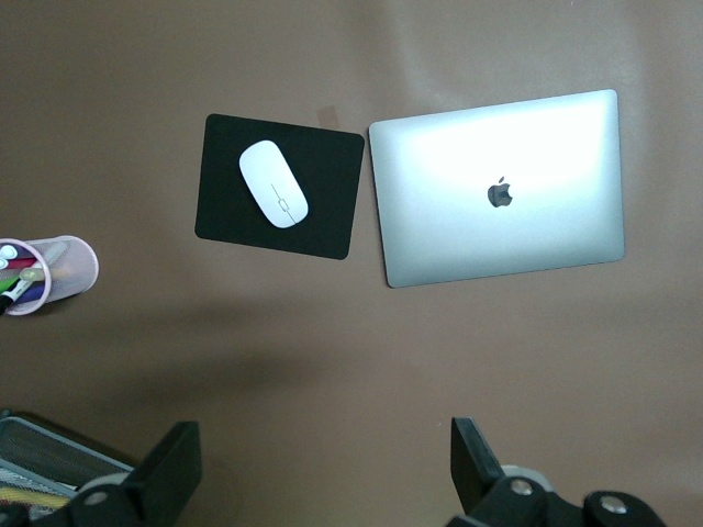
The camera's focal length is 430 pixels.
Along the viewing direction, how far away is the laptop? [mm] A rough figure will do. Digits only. 531
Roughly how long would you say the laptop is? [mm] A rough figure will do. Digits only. 300
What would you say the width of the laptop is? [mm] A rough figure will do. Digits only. 208
